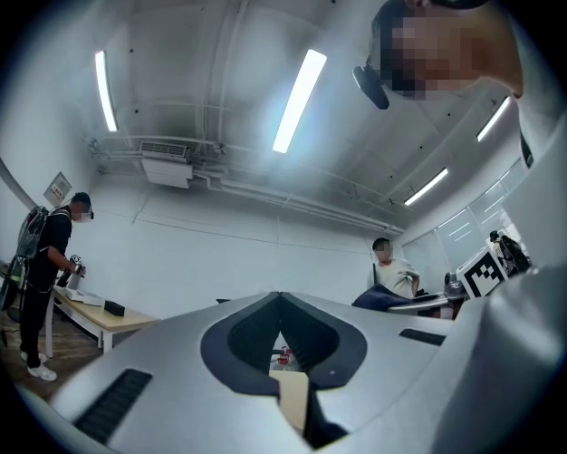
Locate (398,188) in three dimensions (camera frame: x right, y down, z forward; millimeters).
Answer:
(3181, -1074, 3060)

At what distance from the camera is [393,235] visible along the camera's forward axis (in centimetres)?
378.3

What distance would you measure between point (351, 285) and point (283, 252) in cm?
158.0

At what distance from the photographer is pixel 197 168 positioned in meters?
1.917

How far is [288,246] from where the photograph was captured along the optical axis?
247.5cm

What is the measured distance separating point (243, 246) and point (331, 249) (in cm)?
178.4

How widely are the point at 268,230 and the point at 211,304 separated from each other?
152.5 cm

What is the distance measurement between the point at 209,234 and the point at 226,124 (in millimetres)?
1876

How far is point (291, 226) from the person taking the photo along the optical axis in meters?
2.726

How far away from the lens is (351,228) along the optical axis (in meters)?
3.351

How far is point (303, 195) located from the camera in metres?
3.030

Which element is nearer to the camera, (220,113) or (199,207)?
(220,113)

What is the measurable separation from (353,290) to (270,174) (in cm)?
283.5

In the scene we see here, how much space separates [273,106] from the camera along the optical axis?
5.549 ft

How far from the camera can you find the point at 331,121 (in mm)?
2011

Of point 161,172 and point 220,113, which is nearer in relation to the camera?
point 220,113

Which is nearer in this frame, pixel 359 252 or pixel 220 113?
pixel 220 113

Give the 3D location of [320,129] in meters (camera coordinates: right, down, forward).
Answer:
(0.674, -1.797, 2.140)

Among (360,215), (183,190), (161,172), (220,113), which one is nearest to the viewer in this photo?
(220,113)

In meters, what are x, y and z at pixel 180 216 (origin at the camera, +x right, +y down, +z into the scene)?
(-1.790, -0.185, 2.047)

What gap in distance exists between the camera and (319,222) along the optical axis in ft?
9.985

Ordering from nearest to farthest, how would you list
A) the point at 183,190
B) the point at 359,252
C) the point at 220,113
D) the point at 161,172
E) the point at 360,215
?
1. the point at 220,113
2. the point at 161,172
3. the point at 183,190
4. the point at 360,215
5. the point at 359,252

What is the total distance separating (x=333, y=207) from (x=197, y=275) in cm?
257.4
